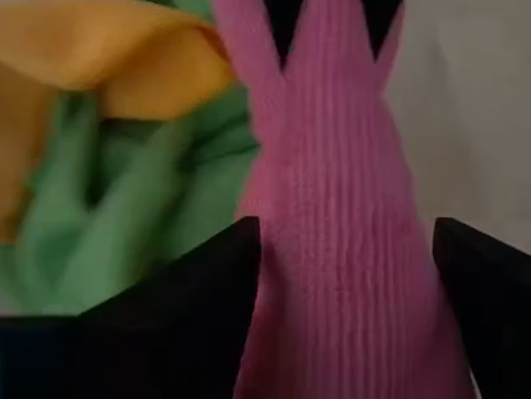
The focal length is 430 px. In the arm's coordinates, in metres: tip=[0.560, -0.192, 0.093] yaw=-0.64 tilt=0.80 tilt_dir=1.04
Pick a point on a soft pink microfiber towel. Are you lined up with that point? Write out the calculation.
Soft pink microfiber towel: at (353, 339)
Going straight down, the gripper lands at: (356, 241)
Error right in the image ≈ -0.001 m
Error up in the image ≈ -0.024 m
Image right, in the arm's axes = (cos(yaw), sin(yaw)) = (cos(-0.64), sin(-0.64)) = (0.802, -0.597)
Image up, in the arm's axes = (-sin(yaw), cos(yaw)) = (0.597, 0.802)
Move = error right × image right + error up × image up = -0.001 × (0.802, -0.597) + (-0.024) × (0.597, 0.802) = (-0.015, -0.019) m
New position = tip + move = (0.560, -0.192) + (-0.015, -0.019) = (0.545, -0.211) m
Length of the move = √((-0.015)² + (-0.019)²) = 0.024 m
Lined up (within 0.02 m)? 0.024 ≥ 0.02, so no
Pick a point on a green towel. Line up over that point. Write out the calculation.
Green towel: at (137, 182)
Going straight down, the gripper lands at: (356, 241)
Error right in the image ≈ -0.086 m
Error up in the image ≈ 0.037 m
Image right, in the arm's axes = (cos(yaw), sin(yaw)) = (cos(-0.64), sin(-0.64)) = (0.802, -0.597)
Image up, in the arm's axes = (-sin(yaw), cos(yaw)) = (0.597, 0.802)
Move = error right × image right + error up × image up = -0.086 × (0.802, -0.597) + 0.037 × (0.597, 0.802) = (-0.047, 0.081) m
New position = tip + move = (0.560, -0.192) + (-0.047, 0.081) = (0.513, -0.111) m
Length of the move = √((-0.047)² + 0.081²) = 0.094 m
Lined up before moving (within 0.02 m)? 0.094 ≥ 0.02, so no
